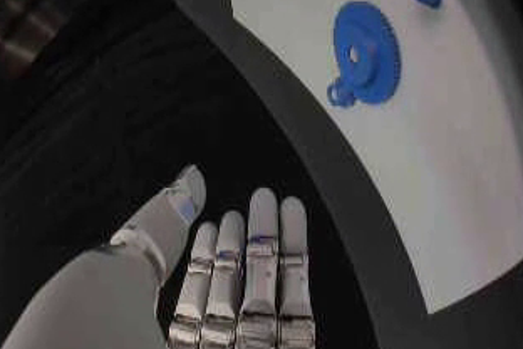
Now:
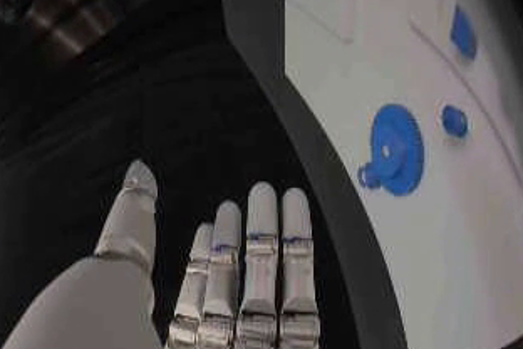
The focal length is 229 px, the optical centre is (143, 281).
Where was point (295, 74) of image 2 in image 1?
[244, 15]
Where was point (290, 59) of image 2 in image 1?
[237, 2]
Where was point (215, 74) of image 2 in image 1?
[171, 48]
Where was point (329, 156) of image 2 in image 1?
[295, 91]
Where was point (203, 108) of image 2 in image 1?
[163, 84]
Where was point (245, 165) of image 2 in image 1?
[215, 134]
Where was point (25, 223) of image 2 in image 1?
[4, 245]
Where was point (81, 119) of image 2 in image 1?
[44, 127]
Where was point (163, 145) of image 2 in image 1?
[128, 131]
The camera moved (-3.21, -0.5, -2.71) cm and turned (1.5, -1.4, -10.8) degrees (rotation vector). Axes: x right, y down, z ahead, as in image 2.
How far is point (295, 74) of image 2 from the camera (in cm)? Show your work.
Match in image 1: (244, 15)
Lens distortion: too large to triangulate
Depth ~ 23.9 cm
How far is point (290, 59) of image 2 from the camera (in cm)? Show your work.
Match in image 1: (237, 2)
Lens distortion: too large to triangulate
Depth ~ 23.5 cm
